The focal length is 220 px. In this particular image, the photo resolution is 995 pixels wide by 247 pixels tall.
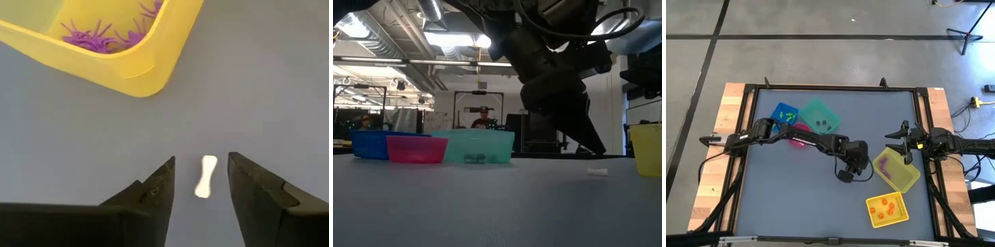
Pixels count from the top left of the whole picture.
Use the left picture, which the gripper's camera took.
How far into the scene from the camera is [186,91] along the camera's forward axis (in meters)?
0.148

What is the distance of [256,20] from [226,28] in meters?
0.021

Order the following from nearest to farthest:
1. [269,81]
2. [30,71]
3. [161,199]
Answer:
[161,199] < [269,81] < [30,71]

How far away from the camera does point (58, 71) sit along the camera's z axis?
16.7cm

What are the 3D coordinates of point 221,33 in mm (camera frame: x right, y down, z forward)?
(40, -64, 155)

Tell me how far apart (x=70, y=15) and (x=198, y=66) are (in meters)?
0.109

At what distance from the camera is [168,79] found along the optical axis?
0.151 metres

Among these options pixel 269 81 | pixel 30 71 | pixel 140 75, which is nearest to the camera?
pixel 140 75

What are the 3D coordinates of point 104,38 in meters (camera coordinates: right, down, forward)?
(-0.044, -0.062, 0.164)

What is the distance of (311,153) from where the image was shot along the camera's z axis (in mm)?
125

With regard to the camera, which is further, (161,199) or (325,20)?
(325,20)

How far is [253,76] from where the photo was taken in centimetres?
14.3

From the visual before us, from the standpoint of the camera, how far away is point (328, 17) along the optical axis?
0.476ft

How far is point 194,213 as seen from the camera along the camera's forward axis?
0.127 meters

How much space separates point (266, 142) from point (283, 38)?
0.074 m

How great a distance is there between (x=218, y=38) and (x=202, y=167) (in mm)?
90

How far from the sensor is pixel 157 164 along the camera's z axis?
13.8 cm

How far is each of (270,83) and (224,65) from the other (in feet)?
0.105

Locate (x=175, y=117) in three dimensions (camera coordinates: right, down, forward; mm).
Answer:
(7, -4, 144)

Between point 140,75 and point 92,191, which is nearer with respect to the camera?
point 140,75

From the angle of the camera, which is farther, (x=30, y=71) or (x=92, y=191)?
(x=30, y=71)

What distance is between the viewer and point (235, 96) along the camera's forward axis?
14.1cm

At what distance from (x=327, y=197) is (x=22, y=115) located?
0.203m
